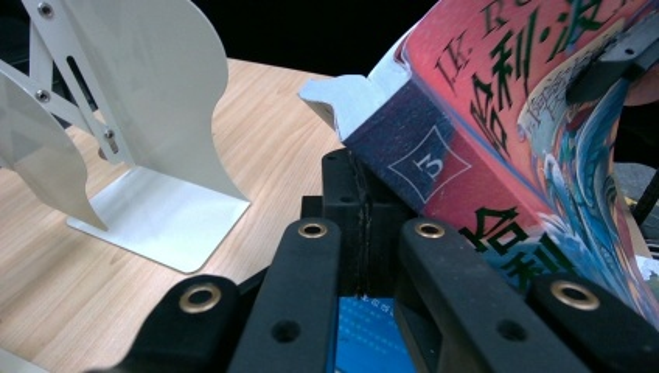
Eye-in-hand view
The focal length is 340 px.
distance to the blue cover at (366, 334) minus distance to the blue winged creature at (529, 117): 3 in
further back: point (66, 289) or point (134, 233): point (134, 233)
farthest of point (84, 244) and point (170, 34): point (84, 244)
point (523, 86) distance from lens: 5 in
